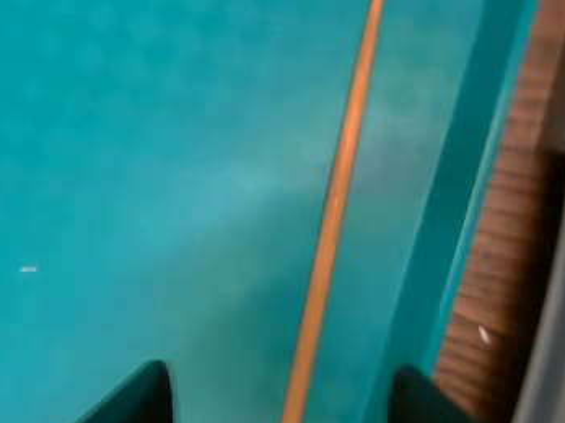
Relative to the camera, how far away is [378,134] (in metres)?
0.204

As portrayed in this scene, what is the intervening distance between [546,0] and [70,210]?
20.4 centimetres

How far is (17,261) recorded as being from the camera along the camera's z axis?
0.210 m

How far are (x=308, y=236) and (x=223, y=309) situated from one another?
43mm

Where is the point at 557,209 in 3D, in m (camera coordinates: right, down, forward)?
(0.104, -0.001, 0.200)

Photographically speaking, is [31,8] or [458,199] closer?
[458,199]

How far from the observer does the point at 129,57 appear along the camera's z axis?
0.690ft

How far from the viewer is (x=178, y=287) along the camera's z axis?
20.6 cm

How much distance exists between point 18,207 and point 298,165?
11.4cm

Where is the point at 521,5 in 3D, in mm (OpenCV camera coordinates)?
(87, -75, 190)

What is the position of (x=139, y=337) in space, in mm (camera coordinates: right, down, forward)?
(-56, 49, 206)

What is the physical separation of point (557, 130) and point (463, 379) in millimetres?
99

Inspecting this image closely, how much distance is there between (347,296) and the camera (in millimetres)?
202

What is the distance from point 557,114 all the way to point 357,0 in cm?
8.7

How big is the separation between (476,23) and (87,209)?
0.556 feet

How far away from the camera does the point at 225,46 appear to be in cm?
20.8

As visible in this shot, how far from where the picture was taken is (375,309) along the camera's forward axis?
20.2 centimetres

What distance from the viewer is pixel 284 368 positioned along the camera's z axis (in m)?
0.202

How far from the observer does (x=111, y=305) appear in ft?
0.680
